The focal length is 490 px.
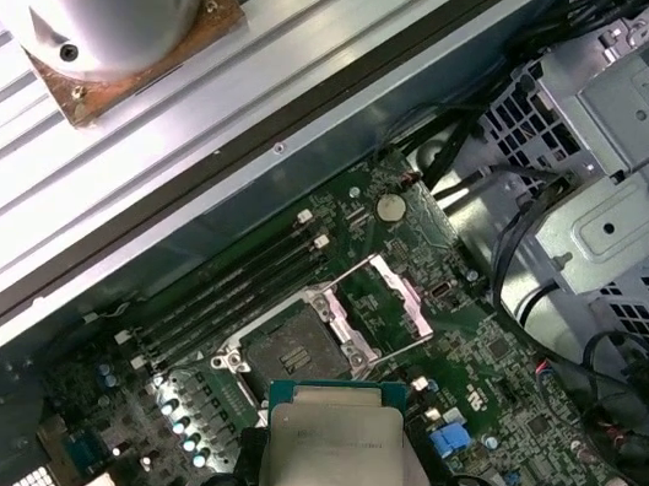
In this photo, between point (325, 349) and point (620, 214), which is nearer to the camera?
point (620, 214)

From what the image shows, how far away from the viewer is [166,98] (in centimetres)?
37.5

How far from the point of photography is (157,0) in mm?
328

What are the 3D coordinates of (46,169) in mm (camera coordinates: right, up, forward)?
(-215, 56, 368)

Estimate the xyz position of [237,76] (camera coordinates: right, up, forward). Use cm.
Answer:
(-6.8, 12.9, 37.8)

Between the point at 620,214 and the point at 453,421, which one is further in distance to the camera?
the point at 453,421

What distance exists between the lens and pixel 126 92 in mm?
368

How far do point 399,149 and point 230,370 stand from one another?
20.2 cm

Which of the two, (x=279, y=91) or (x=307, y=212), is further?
(x=279, y=91)

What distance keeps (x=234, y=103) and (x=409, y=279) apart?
18.7 cm

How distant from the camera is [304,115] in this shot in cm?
19.9

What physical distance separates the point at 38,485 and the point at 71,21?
0.29 meters

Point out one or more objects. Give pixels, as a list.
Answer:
- cpu cover [395,304]

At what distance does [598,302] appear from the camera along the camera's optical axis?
14.12 inches

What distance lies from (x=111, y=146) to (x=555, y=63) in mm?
308

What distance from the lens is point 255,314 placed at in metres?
0.34

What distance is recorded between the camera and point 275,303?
338mm

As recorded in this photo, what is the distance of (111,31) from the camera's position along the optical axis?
1.056 ft
